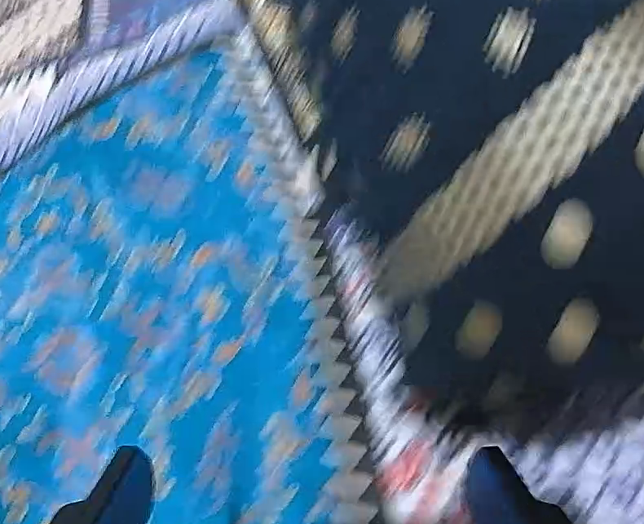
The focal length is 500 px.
Query: What's the distance to the bright blue quilt panel located at (79,305) from the camera position?
1) 0.220 m
2) 0.112 m
Result: 1)
Query: Tell me how far into the scene the spot at (368,321) sits, measured from the camera.
1) 0.085 m
2) 0.181 m
Result: 2)
Query: please estimate depth for the spot at (192,122)
1) 0.239 m
2) 0.059 m
3) 0.119 m
Result: 1)
Query: Which of the two, the spot at (240,355) or the spot at (184,74), is further from the camera?
1) the spot at (184,74)
2) the spot at (240,355)
Result: 1)
Query: distance camera the spot at (240,113)
1) 0.237 m
2) 0.051 m
3) 0.110 m
Result: 1)
Query: Of the two, the spot at (611,463) and the spot at (18,86), which is closest to the camera?
1) the spot at (611,463)
2) the spot at (18,86)
Result: 1)
Query: What distance is there between the spot at (240,355) and the bright blue quilt panel located at (79,305)?
1) 0.054 m
2) 0.089 m
Result: 2)
